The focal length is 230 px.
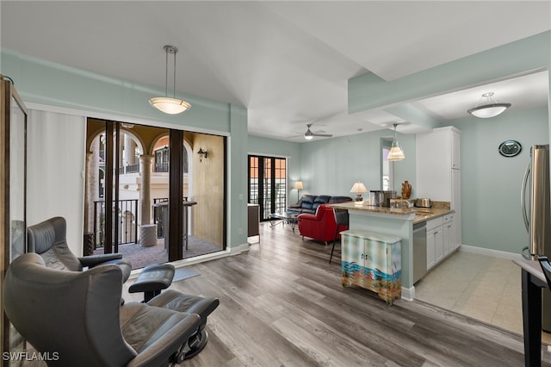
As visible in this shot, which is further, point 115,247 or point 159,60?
point 115,247

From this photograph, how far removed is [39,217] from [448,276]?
571 cm

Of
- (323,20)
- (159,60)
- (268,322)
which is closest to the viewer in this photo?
(323,20)

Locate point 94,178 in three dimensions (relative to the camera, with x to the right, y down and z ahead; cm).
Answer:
(-284, -7, 356)

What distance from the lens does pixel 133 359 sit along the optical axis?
1042 millimetres

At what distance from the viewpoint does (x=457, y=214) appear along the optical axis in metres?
4.62

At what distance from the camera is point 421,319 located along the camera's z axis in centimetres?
237

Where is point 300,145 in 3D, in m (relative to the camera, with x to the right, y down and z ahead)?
(1.00, -1.56, 9.24)

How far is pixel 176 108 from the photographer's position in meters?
2.78

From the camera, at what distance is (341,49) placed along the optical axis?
2.31 metres

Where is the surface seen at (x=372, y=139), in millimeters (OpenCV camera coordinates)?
(2972, -1360, 6973)

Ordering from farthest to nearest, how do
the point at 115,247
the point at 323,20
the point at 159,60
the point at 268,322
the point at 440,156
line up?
1. the point at 440,156
2. the point at 115,247
3. the point at 159,60
4. the point at 268,322
5. the point at 323,20

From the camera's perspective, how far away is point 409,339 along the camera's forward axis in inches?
80.9

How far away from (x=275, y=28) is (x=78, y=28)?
2.00m

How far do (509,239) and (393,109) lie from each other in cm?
353

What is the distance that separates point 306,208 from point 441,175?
170 inches

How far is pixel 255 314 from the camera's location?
2455mm

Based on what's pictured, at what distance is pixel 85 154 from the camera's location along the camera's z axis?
3.18m

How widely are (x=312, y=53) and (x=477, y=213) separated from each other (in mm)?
4659

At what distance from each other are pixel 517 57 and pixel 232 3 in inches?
108

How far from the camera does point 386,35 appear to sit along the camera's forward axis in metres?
2.11

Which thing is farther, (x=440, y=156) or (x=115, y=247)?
(x=440, y=156)

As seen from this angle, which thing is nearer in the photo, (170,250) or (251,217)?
(170,250)
